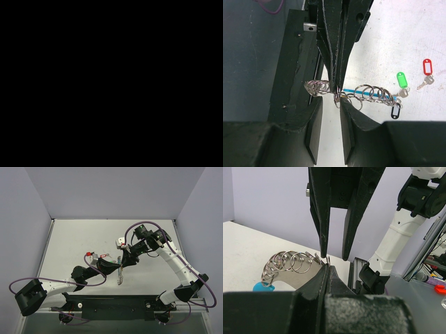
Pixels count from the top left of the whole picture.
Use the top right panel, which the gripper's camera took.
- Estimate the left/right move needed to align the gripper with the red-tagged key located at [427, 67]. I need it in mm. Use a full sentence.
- The left-right offset of the red-tagged key located at [427, 67] with respect to the end effector is 276 mm to the right.
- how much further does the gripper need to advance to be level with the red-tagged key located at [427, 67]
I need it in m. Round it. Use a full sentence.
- To be level with the red-tagged key located at [427, 67], the gripper must still advance 0.21 m.
